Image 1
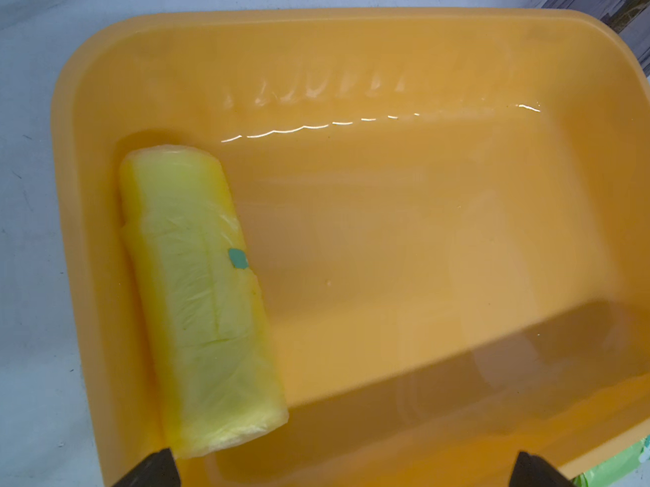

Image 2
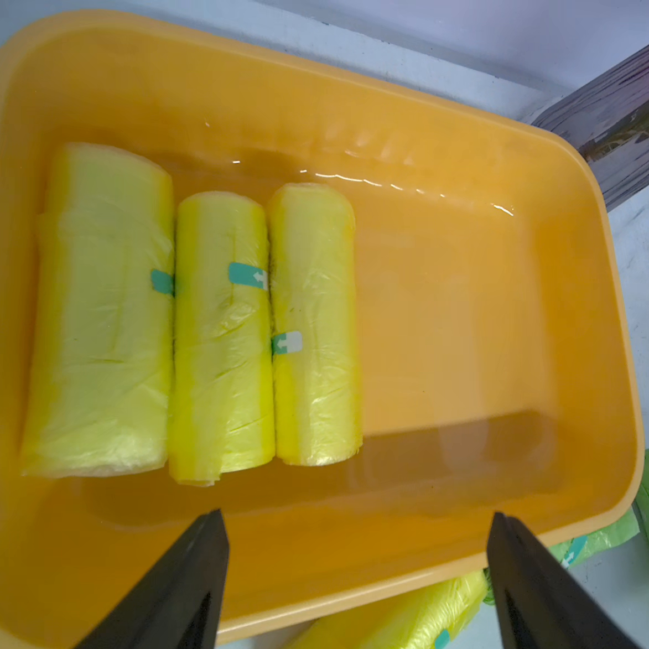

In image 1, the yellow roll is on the left.
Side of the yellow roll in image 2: left.
